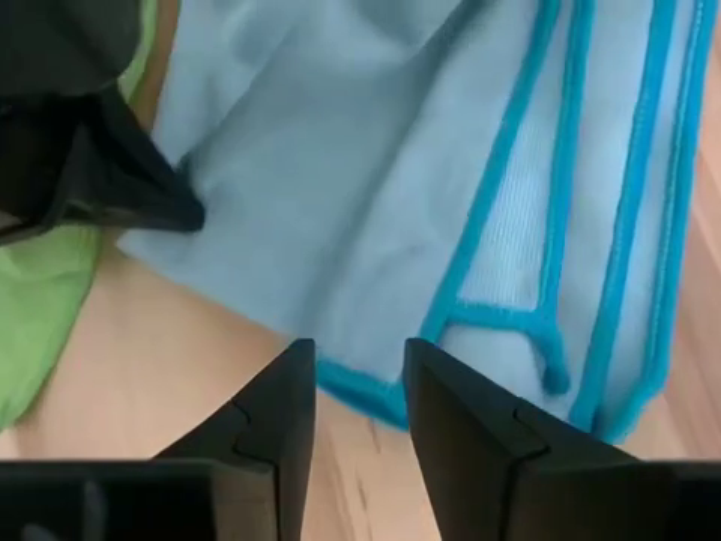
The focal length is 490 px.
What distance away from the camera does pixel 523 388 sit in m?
0.161

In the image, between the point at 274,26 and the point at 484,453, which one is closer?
the point at 484,453

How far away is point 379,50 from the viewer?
18.7 centimetres

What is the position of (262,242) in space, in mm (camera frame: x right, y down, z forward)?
(-40, -11, 193)

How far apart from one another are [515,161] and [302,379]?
122mm

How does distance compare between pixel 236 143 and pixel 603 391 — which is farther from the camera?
pixel 236 143

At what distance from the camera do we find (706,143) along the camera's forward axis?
0.167 metres

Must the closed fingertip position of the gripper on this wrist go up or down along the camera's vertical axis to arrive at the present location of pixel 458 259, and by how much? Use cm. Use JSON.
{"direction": "up", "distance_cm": 2.3}

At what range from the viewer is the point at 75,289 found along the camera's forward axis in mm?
205

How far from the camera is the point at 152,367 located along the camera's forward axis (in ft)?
0.645

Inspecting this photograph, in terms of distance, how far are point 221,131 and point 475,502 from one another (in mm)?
175

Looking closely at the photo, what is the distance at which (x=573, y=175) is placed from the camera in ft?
0.554

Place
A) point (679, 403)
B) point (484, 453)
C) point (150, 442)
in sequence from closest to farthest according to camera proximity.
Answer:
point (484, 453) < point (679, 403) < point (150, 442)

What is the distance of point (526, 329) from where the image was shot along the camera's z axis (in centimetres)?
16.3

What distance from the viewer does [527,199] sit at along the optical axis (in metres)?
0.169

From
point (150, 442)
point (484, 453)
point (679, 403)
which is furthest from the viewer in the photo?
point (150, 442)

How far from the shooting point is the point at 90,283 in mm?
208

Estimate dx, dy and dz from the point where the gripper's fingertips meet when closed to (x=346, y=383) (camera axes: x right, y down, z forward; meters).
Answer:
(-0.006, 0.021, 0.064)

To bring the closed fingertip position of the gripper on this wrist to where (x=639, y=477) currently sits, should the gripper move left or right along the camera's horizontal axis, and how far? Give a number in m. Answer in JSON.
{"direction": "right", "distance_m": 0.022}

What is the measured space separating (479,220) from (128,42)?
11.8 cm

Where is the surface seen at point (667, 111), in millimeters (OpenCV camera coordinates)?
(100, -52, 167)

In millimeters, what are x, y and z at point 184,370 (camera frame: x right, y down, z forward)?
(-72, 41, 193)

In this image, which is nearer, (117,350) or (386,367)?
(386,367)

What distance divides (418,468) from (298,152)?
126 millimetres

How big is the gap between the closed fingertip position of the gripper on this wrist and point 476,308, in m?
0.069

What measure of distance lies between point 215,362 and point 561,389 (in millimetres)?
126

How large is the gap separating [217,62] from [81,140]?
84 millimetres
